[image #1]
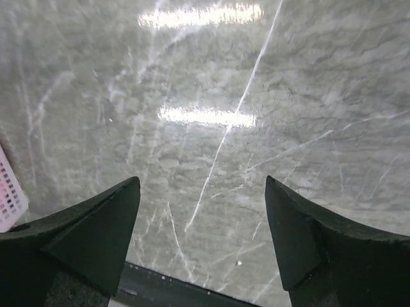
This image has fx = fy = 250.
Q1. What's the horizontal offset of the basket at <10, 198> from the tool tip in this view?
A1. Compared with the fingertips, the basket at <10, 198> sits off to the side by 33.7 cm to the left.

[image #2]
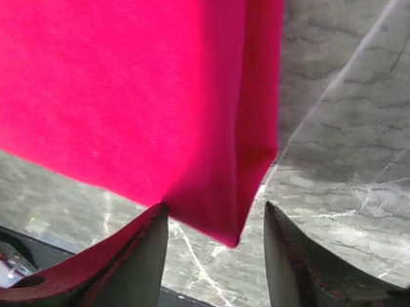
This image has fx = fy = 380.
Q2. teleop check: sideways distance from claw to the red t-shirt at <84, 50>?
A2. The horizontal offset in the image from the tool tip to the red t-shirt at <84, 50> is 4.7 cm to the left.

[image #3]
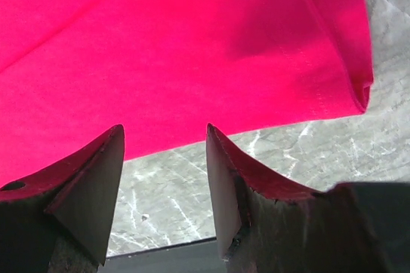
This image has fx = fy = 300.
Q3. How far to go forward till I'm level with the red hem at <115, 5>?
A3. Ignoring sideways offset, the red hem at <115, 5> is ahead of the fingertips along the gripper's axis by 5.4 cm.

